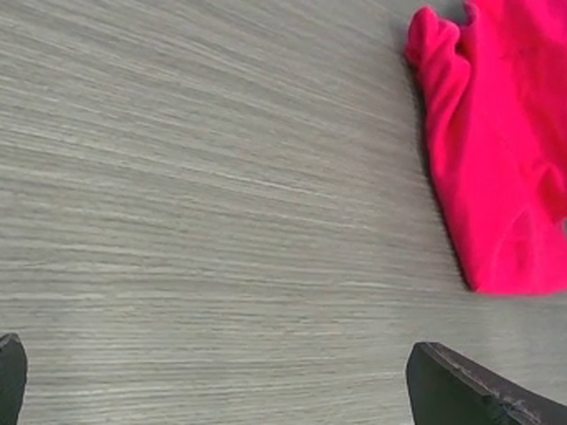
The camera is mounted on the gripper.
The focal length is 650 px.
The camera is separated from the point at 557,424 by 9.4 centimeters.
The point at 147,207 lies at roughly 28.9 centimeters from the camera.
The point at 100,377 appears at a camera distance of 24.5 centimeters.
The depth at the point at 75,199 is 26.4 centimeters.
